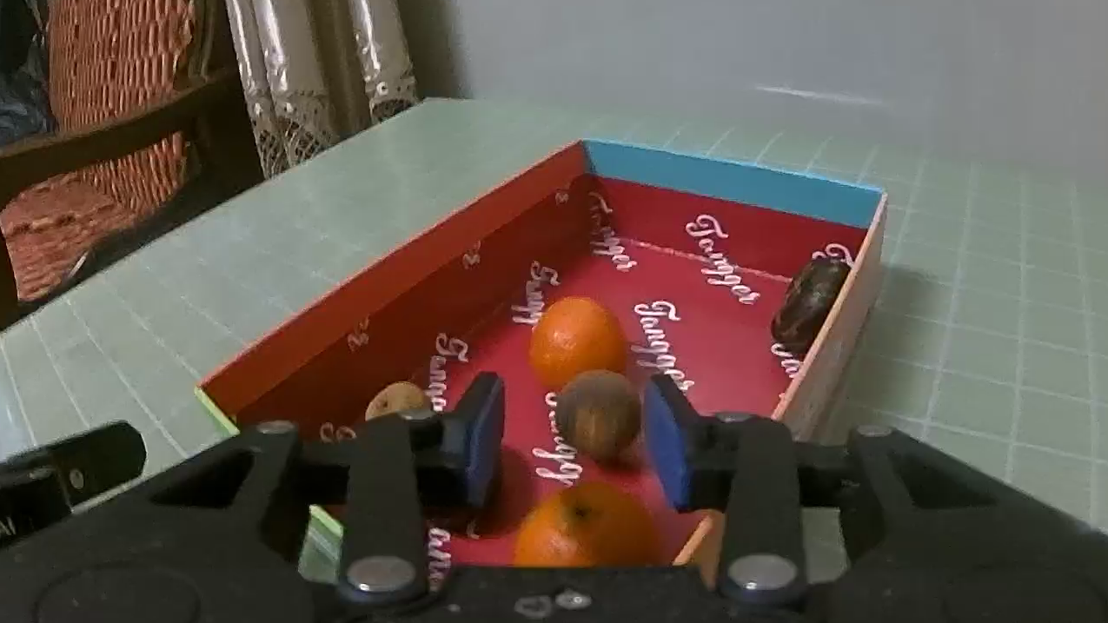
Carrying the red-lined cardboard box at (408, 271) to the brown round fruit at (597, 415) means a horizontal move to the right in the frame.
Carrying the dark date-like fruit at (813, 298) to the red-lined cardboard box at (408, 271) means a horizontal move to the left in the frame.
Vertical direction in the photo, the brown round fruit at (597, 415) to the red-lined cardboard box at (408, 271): up.
